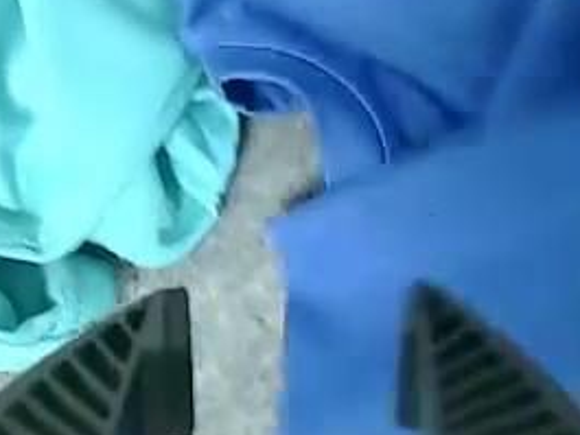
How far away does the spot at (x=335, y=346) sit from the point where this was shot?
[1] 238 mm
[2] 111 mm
1
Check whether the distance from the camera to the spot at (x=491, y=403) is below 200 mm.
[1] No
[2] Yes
2
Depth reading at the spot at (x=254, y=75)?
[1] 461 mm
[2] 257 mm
2
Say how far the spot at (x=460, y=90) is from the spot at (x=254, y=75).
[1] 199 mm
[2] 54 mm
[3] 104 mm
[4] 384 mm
2
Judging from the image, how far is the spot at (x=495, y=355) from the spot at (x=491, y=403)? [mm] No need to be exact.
10 mm
